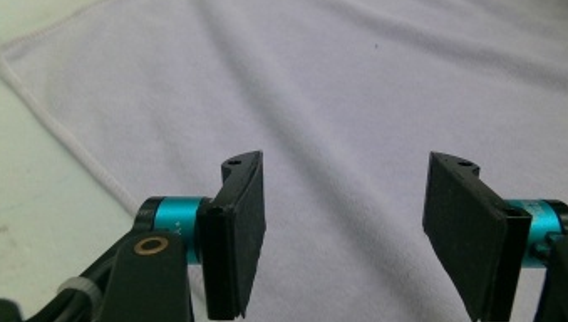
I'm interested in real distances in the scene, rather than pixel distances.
A straight line from pixel (278, 140) to pixel (126, 0) would be 18 centimeters long.
Straight-line distance, pixel (138, 49) to pixel (87, 148): 8 centimeters.
Measured in 3D, the distance from pixel (15, 165) to pixel (44, 223) is 4 centimeters.
